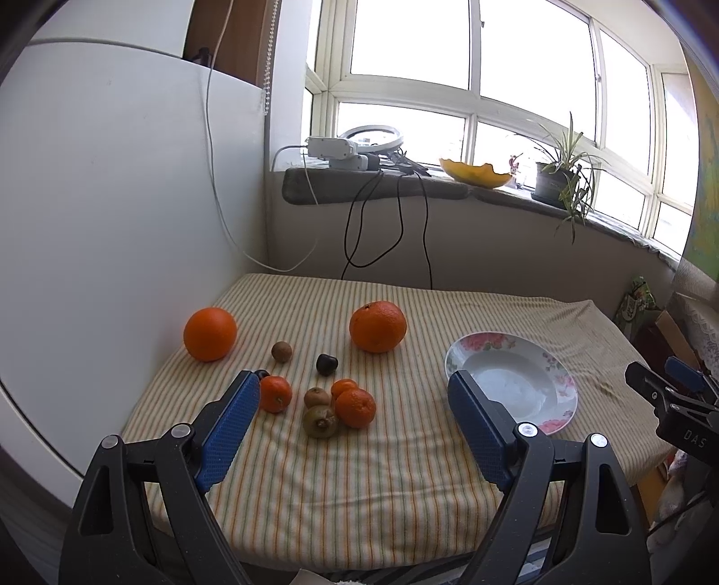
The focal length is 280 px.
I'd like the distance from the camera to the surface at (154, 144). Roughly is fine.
Maybe 0.22 m.
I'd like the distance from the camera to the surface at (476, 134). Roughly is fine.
Maybe 1.08 m.
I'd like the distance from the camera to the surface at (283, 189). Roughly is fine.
Maybe 0.57 m.
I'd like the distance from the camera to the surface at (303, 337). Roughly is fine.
Maybe 0.37 m.
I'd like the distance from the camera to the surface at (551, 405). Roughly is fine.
Maybe 0.24 m.
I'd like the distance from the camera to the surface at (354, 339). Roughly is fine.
Maybe 0.34 m.
